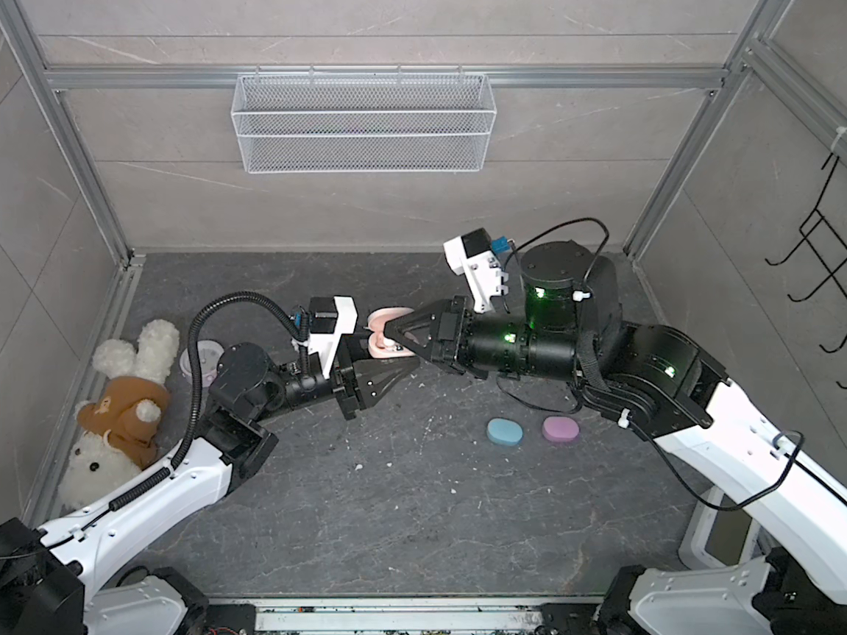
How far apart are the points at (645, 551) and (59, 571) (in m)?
0.808
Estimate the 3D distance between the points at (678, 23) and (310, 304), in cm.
80.3
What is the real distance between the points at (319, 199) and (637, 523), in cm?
83.8
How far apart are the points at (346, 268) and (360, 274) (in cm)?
3.4
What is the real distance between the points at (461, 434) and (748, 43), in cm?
81.0
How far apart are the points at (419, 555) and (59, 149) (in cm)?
96.8
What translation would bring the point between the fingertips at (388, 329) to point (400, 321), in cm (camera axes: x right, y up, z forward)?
1.1, 0.9, -1.7
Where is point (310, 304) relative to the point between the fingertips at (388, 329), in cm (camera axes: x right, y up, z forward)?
-8.4, 2.6, -0.5
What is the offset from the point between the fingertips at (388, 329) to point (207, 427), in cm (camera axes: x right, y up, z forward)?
-20.2, -11.0, 1.6
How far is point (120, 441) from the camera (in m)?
0.843
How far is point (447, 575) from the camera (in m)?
0.801
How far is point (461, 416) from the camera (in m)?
0.967
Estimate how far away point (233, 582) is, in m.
0.796
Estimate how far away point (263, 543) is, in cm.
83.3
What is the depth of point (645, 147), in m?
1.063
